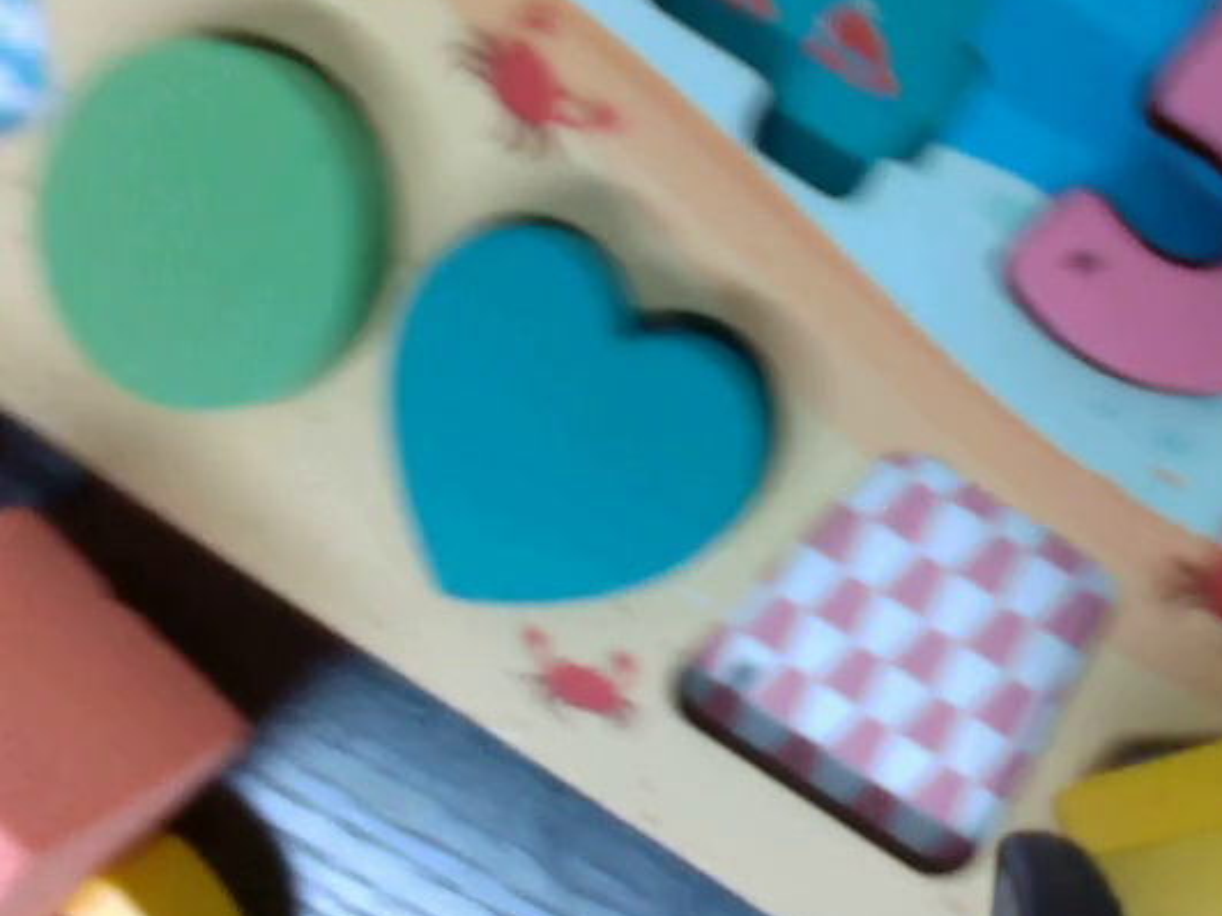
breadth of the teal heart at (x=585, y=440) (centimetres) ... 2.7
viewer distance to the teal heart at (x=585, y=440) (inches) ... 3.8
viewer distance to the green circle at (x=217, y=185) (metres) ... 0.100
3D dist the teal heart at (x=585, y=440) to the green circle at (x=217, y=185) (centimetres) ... 3.2
